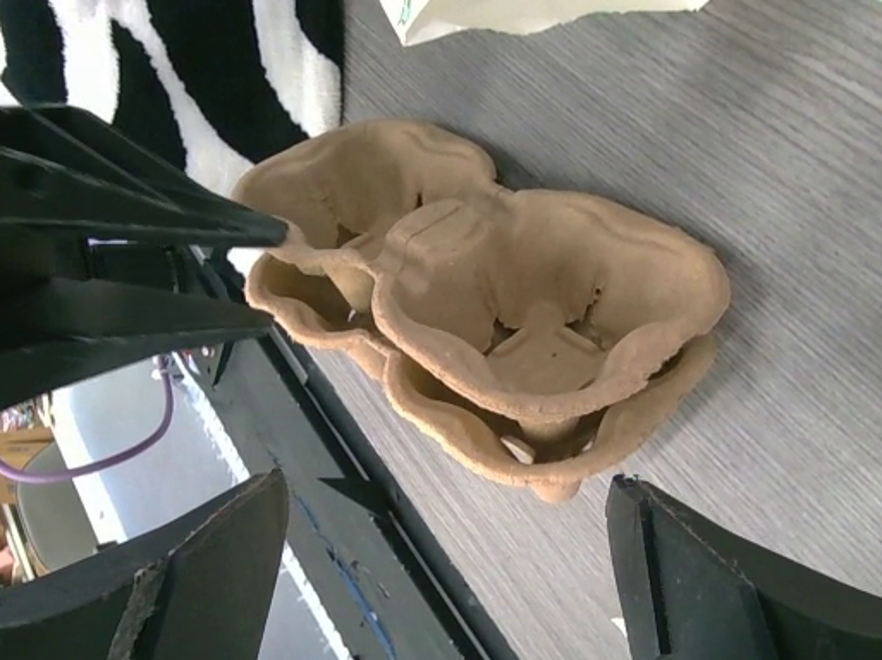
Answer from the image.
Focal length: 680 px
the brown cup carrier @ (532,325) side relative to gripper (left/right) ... right
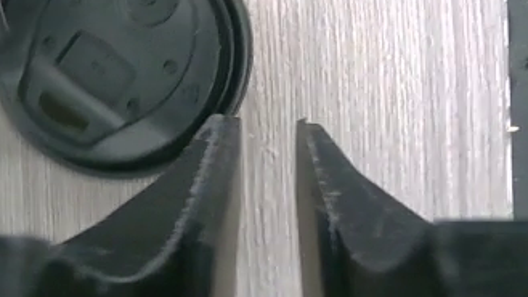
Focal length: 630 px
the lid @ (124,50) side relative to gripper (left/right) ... left
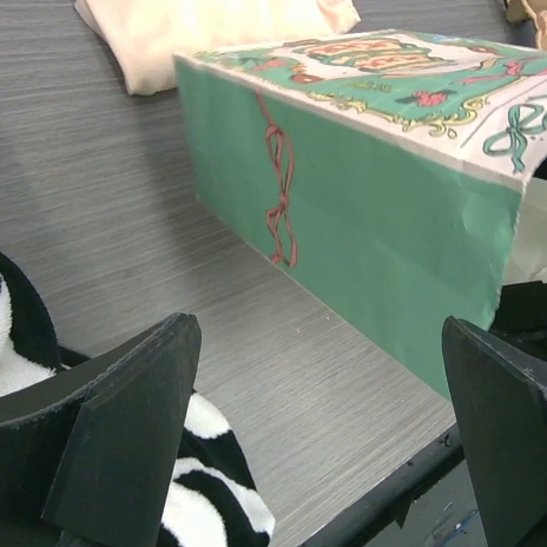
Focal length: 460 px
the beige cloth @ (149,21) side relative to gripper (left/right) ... left
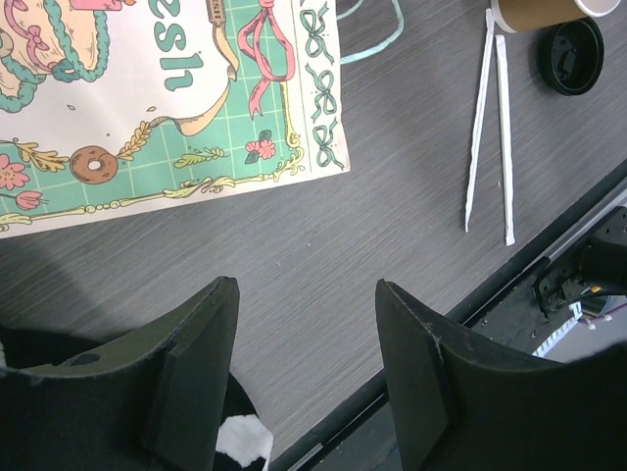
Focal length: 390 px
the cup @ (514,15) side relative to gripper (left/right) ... right
